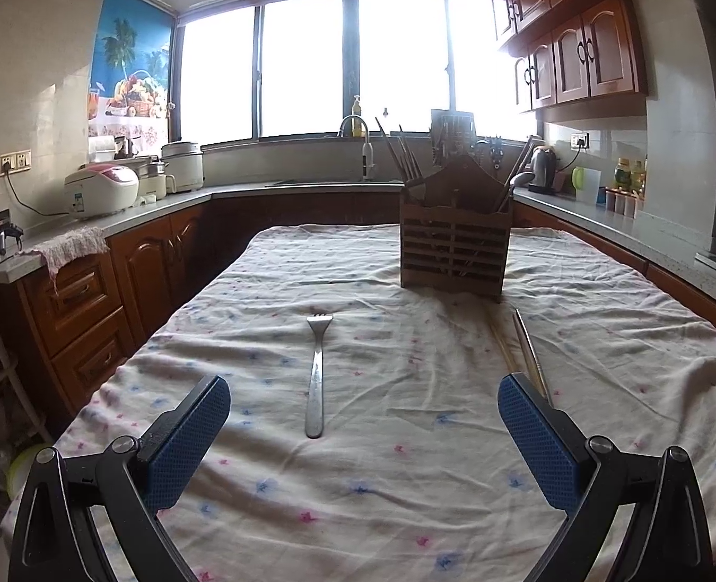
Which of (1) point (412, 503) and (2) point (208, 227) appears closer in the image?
(1) point (412, 503)

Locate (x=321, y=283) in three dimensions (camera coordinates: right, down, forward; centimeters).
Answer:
(-5.2, -1.1, 46.8)

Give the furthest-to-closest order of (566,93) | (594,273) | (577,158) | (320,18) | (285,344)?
1. (320,18)
2. (577,158)
3. (566,93)
4. (594,273)
5. (285,344)

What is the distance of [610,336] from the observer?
0.990ft

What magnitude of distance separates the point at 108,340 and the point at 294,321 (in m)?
0.863

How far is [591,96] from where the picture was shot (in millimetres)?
903

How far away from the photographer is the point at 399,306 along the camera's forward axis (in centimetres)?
39.7

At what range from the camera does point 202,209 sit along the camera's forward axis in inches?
54.73

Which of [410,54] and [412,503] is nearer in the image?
[412,503]

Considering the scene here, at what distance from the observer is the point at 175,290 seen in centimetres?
121.5

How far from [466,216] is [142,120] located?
2.219 meters

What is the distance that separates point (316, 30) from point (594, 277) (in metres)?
2.286

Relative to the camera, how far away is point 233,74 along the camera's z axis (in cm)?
184.7

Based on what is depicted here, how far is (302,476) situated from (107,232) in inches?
39.96

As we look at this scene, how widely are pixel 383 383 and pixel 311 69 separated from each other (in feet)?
7.415

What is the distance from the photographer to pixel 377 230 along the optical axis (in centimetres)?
73.4

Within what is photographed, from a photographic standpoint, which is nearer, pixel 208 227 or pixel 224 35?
pixel 208 227

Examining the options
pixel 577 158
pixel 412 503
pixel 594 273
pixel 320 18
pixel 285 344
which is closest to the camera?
pixel 412 503

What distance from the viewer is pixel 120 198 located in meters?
1.033

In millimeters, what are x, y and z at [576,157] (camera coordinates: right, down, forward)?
(1237, -748, 1439)

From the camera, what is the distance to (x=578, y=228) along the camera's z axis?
814 mm

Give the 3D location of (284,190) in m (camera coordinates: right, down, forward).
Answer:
(-0.335, -0.454, 1.407)

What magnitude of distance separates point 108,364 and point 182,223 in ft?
2.249
